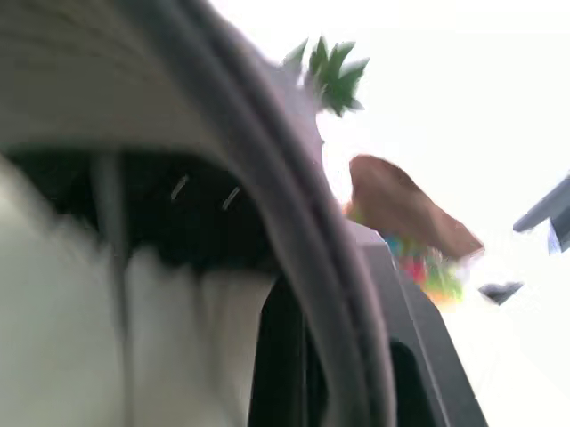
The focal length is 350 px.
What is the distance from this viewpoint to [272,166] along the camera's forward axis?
0.221 ft

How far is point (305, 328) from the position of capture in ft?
0.211

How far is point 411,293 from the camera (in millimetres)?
70

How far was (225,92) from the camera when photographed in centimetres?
7.3

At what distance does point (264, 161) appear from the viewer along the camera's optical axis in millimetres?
68

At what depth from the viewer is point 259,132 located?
0.228ft

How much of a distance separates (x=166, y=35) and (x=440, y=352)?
8.5 cm

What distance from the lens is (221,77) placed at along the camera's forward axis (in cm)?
7.3

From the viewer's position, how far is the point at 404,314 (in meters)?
0.066

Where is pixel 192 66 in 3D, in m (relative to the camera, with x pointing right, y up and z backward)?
(-0.019, 0.031, -0.074)

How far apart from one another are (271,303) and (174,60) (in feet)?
0.183

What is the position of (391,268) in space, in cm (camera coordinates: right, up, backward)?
(2.3, -1.2, -7.4)

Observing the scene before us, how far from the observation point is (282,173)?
67mm

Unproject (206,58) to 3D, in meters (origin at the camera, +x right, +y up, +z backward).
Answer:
(-0.016, 0.033, -0.075)
